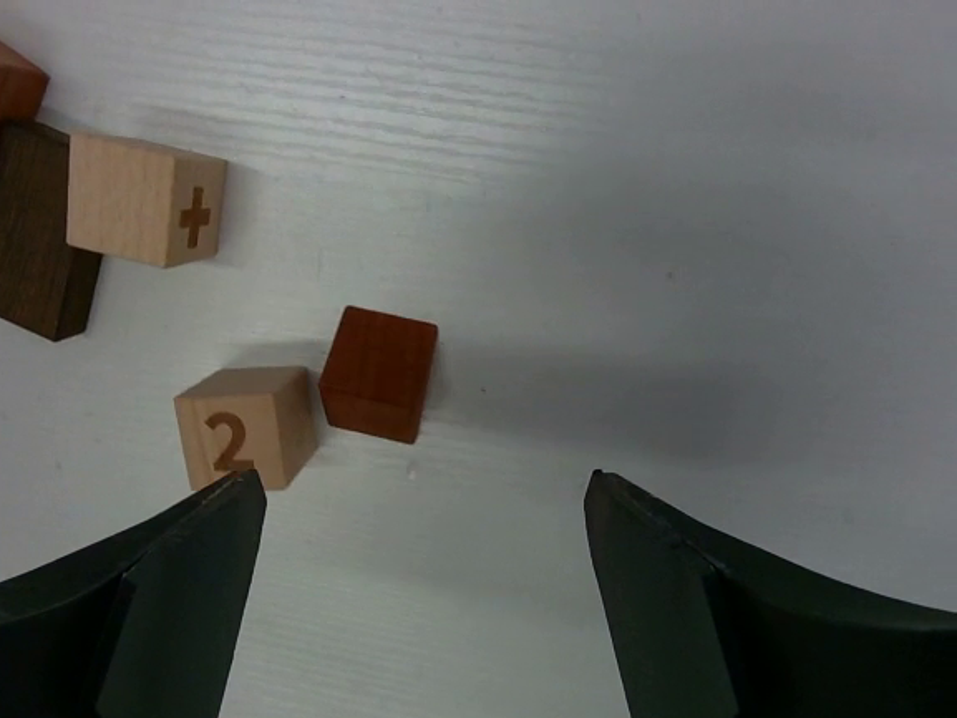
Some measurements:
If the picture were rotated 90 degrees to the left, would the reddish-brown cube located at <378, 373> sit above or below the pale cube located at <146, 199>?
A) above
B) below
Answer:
A) above
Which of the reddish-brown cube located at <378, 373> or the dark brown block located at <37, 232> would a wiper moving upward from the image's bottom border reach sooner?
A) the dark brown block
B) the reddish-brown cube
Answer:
B) the reddish-brown cube
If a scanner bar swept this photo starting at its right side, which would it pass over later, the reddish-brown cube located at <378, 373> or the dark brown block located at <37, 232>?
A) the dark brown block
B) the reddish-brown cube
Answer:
A) the dark brown block
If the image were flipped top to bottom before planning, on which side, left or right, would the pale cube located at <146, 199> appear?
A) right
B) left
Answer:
B) left
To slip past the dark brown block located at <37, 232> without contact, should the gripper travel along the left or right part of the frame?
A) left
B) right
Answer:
B) right
